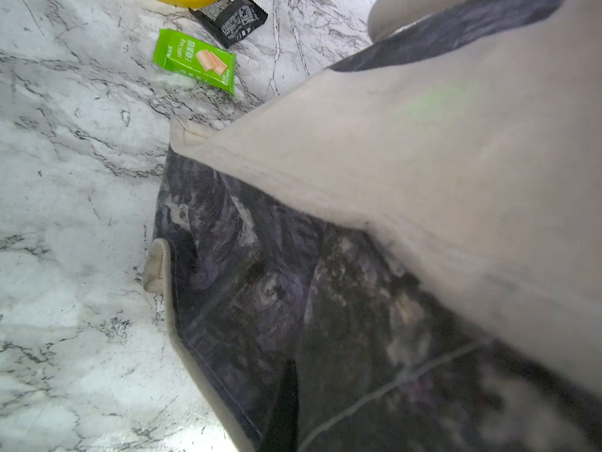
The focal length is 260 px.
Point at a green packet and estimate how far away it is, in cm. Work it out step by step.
Location: (185, 56)
Opposite edges: (191, 77), (204, 42)
Size in the image = sqrt((204 - 191)**2 + (77 - 42)**2) = 37 px
Real size ~ 4.1 cm
Distance = focal length * real size / size in the image = 260 * 4.1 / 37 = 28.8 cm
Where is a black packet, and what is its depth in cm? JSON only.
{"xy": [233, 16], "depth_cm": 29.2}
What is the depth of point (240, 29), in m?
0.30
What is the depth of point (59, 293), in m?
0.20
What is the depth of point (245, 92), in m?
0.30
